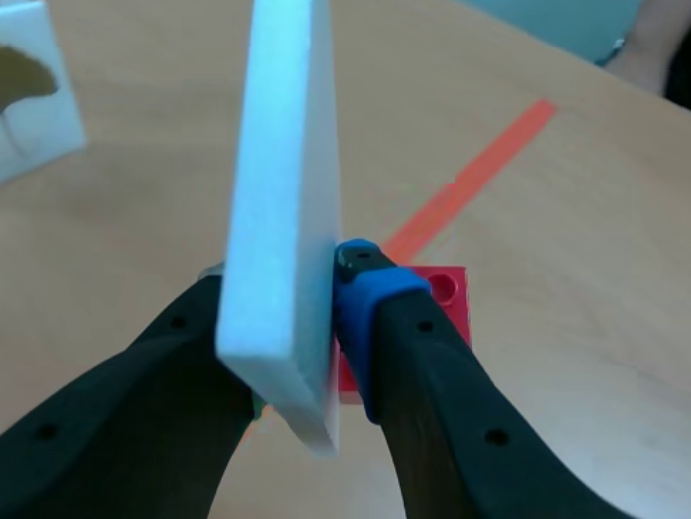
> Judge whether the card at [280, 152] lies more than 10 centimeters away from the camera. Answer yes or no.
no
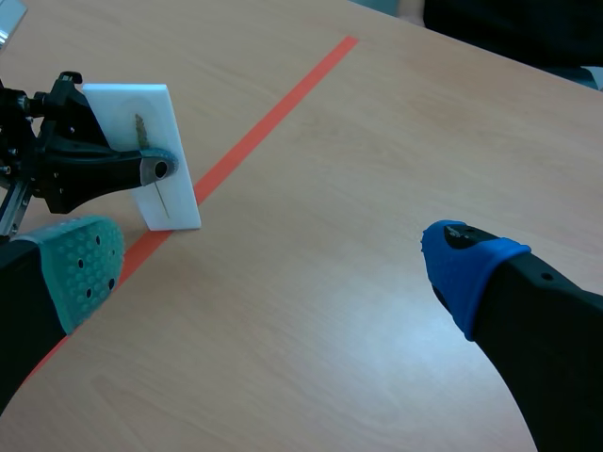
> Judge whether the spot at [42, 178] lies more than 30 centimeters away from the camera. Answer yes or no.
no
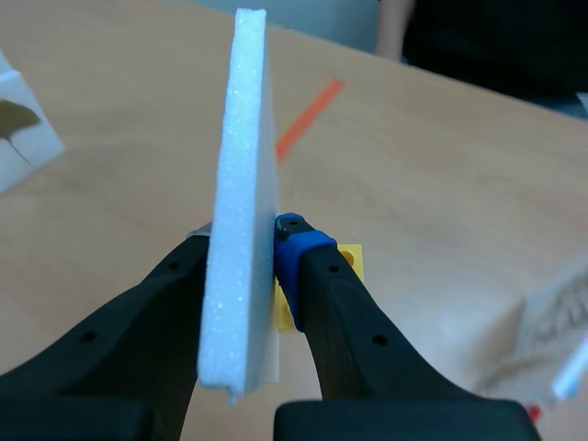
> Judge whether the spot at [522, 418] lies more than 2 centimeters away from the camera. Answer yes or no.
yes
